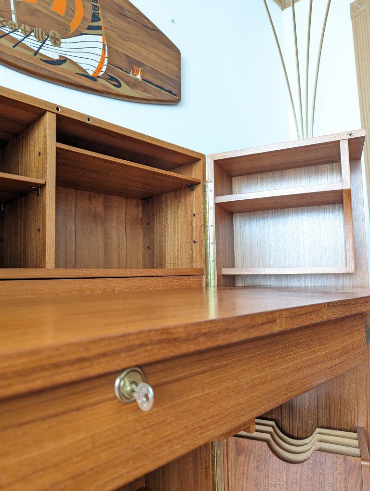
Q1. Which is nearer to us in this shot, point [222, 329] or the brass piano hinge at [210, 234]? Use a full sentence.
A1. Of the brass piano hinge at [210, 234] and point [222, 329], the one nearer the lens is point [222, 329].

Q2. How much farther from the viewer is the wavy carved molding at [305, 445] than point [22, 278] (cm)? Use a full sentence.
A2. With point [22, 278] set to zero depth, the wavy carved molding at [305, 445] sits at 18 cm.

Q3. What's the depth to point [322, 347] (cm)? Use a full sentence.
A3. The image puts point [322, 347] at a depth of 90 cm.

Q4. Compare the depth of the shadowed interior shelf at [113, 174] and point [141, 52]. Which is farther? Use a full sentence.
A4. Looking at the shadowed interior shelf at [113, 174] and point [141, 52], the one further back is point [141, 52].

